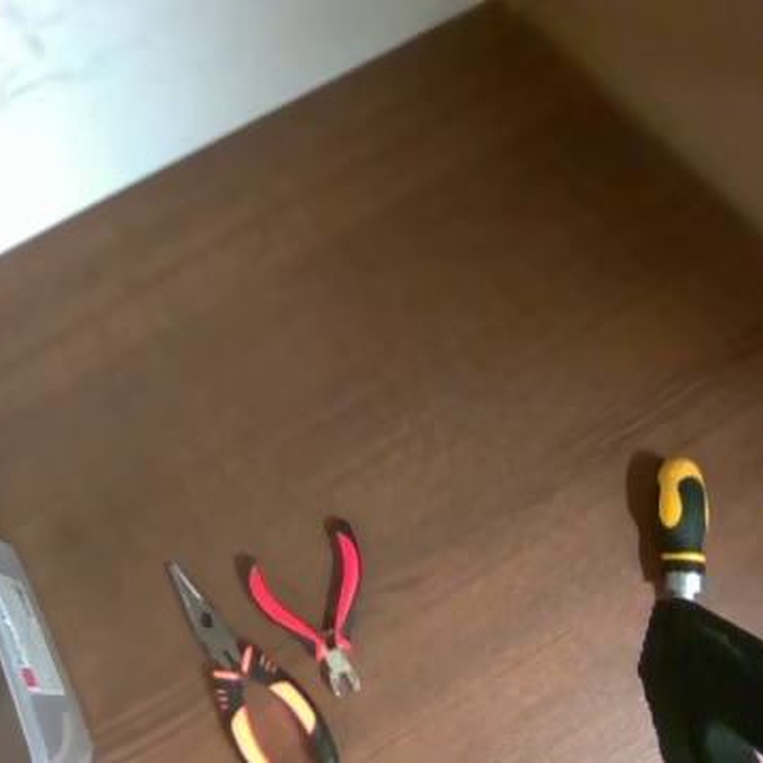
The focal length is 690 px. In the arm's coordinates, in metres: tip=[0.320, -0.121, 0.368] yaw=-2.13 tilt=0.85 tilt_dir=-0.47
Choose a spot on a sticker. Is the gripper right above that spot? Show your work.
Sticker: pixel (22, 626)
Where the gripper would land: (365, 672)
Gap right in the image ≈ -0.207 m
Gap up in the image ≈ 0.023 m
Image right, in the arm's axes = (cos(yaw), sin(yaw)) = (cos(-2.13), sin(-2.13)) = (-0.531, -0.848)
Image up, in the arm's axes = (-sin(yaw), cos(yaw)) = (0.848, -0.531)
Move = gap right × image right + gap up × image up = -0.207 × (-0.531, -0.848) + 0.023 × (0.848, -0.531) = (0.129, 0.163) m
Goal = tip + move = (0.320, -0.121) + (0.129, 0.163) = (0.449, 0.042) m
Distance to move = √(0.129² + 0.163²) = 0.208 m
Lined up (within 0.02 m)? 0.208 ≥ 0.02, so no
